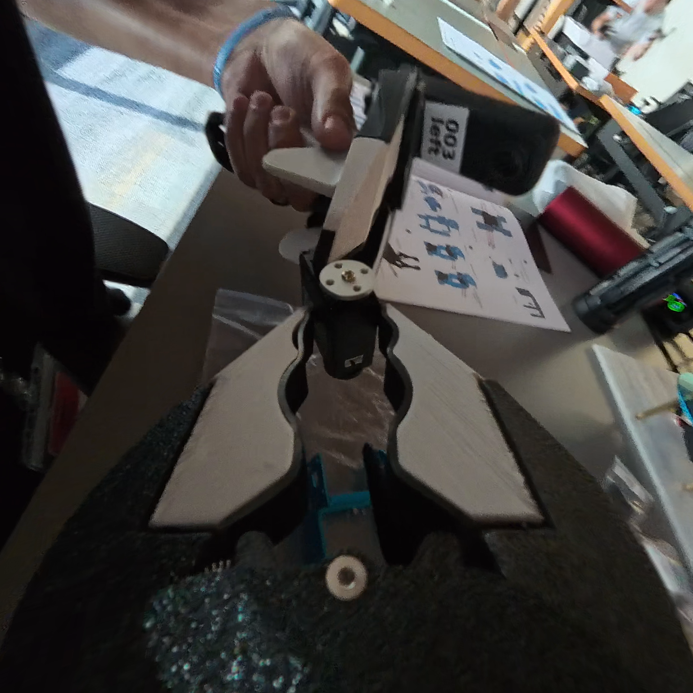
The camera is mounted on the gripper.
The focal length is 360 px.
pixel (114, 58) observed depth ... 63in
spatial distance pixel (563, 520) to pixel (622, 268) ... 18in
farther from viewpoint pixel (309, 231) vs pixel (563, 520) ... Pixel (309, 231)
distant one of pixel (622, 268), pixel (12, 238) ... Pixel (622, 268)
